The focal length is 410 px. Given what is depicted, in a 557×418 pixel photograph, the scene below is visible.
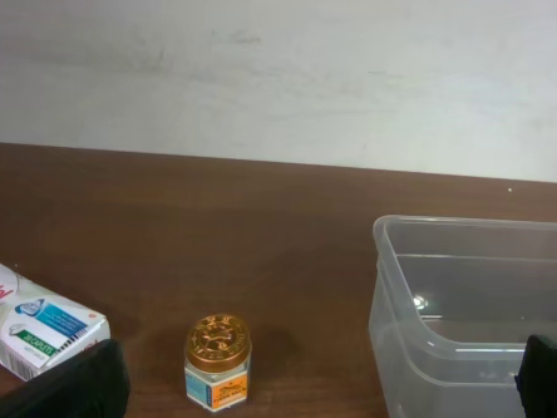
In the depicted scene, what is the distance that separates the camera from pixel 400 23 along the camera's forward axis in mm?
537

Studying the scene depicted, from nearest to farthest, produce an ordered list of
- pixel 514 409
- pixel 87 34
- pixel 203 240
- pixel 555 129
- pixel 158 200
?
pixel 514 409 → pixel 203 240 → pixel 158 200 → pixel 87 34 → pixel 555 129

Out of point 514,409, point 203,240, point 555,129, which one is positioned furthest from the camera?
point 555,129

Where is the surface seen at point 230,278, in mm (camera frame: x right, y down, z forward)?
(-44, 64, 387)

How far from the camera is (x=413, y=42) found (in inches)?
21.52

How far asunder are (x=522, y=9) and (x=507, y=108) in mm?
137

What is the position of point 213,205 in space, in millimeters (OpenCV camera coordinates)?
(-76, -4, 506)

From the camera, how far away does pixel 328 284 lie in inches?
15.07

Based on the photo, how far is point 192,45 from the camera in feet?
1.83

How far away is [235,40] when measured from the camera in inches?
21.83

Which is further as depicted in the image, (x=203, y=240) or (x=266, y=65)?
(x=266, y=65)

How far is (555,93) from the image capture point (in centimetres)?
57.1

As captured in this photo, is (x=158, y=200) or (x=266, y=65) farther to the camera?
(x=266, y=65)

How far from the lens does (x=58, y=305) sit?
294 millimetres

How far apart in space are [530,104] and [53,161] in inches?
27.10

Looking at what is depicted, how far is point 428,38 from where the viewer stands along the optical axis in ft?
1.78

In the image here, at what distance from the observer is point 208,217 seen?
47.8 centimetres

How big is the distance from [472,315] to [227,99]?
427 millimetres

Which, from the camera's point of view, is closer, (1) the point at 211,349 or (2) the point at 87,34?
(1) the point at 211,349

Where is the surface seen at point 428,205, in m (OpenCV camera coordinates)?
(0.206, -0.005, 0.539)

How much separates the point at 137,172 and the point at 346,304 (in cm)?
35.0

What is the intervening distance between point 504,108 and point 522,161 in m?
0.10

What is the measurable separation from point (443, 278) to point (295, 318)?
129mm
